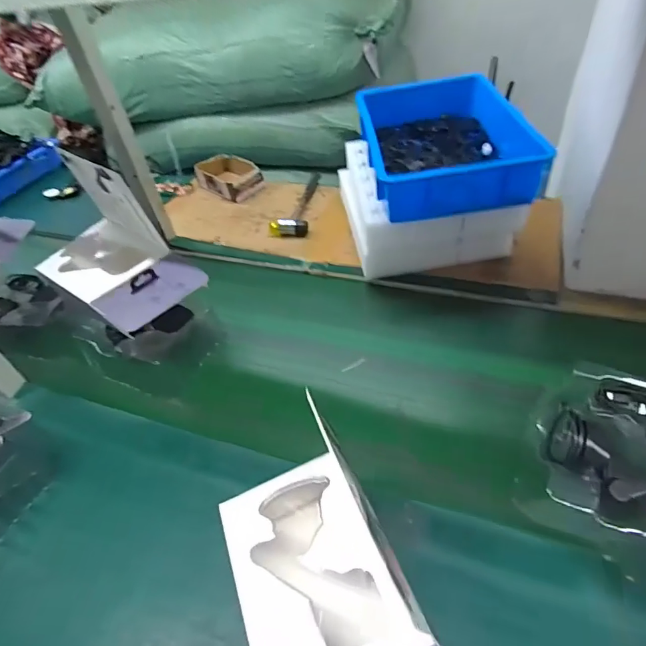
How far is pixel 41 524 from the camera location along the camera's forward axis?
608 millimetres

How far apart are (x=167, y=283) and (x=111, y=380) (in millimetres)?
248

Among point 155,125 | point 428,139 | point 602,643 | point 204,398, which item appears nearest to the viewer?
point 602,643

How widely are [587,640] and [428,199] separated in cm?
59.1

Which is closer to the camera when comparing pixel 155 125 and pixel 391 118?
pixel 391 118

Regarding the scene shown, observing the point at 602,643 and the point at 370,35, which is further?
the point at 370,35

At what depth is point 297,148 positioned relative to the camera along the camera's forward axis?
6.562 feet

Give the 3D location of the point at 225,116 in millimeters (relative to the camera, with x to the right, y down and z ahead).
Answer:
(-412, -877, 1885)

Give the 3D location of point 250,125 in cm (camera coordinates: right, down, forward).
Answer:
(-31.5, -86.1, 193.2)

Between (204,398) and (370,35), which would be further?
(370,35)

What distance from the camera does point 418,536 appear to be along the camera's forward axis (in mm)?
522

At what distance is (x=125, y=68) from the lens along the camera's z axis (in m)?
2.010

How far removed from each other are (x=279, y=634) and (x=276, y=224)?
0.793m

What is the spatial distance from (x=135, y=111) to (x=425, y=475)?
209.0 cm

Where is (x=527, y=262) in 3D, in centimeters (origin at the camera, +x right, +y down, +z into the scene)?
(48.1, -14.2, 104.4)

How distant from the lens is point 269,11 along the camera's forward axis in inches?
69.22

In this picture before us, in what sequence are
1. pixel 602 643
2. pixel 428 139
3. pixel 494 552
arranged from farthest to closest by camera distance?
pixel 428 139
pixel 494 552
pixel 602 643

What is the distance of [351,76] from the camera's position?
163.0 cm

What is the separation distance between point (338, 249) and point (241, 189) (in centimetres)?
35.4

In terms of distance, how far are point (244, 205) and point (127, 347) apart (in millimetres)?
570

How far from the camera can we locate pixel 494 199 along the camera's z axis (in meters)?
0.719

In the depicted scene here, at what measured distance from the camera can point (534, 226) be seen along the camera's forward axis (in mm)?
1046

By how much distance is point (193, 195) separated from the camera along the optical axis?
1226 millimetres
